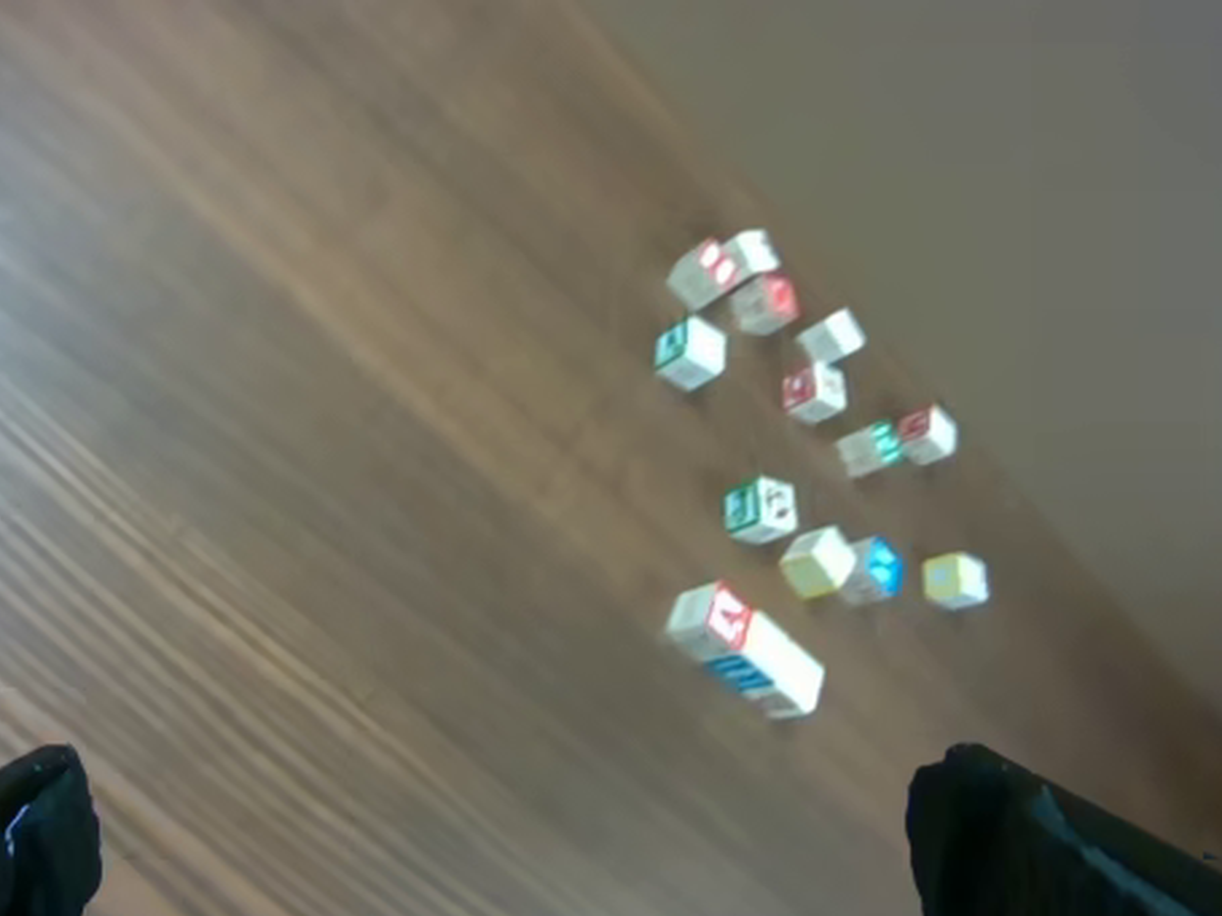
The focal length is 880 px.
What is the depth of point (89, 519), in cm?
33.3
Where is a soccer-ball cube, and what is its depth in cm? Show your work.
Position in the image: (764, 498)
Endpoints: (723, 510), (796, 510)
Size in the image = 796 - 723 = 73 px
Actual size ≈ 4.4 cm
Depth = focal length × actual size / size in the image = 880 × 4.4 / 73 = 53.0 cm
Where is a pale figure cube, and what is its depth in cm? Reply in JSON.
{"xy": [828, 339], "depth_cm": 64.0}
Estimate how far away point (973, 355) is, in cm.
70.8
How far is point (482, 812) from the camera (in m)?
0.384
